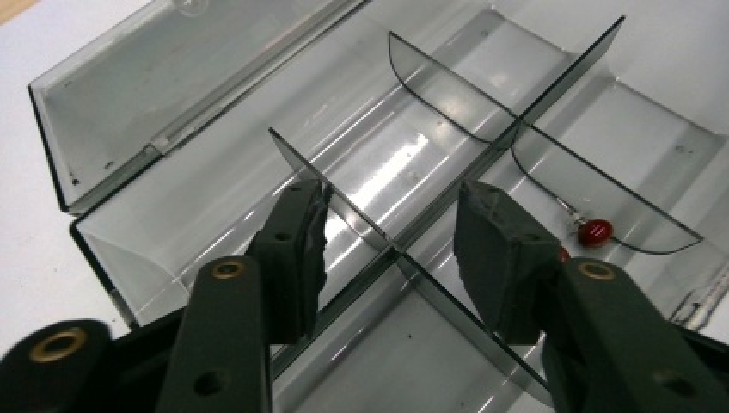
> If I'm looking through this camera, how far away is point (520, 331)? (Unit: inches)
2.8 in
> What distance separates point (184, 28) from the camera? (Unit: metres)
0.190 m
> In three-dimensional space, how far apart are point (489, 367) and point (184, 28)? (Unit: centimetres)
20.7 cm
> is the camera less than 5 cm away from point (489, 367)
no
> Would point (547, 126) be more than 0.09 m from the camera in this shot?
yes
